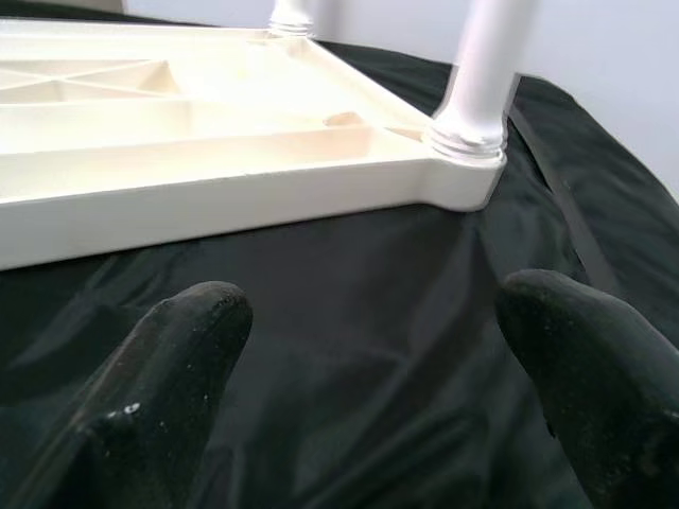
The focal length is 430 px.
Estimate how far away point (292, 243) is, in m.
0.236
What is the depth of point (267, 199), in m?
0.231
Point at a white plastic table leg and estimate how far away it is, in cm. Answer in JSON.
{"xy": [291, 16], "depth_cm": 48.3}
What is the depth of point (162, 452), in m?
0.062
